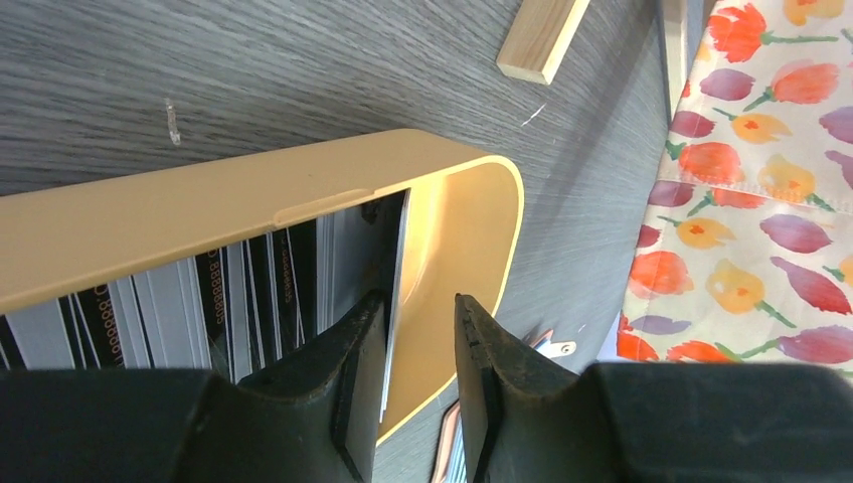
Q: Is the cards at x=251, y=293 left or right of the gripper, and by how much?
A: Left by 42mm.
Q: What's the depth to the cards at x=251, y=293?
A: About 110mm.
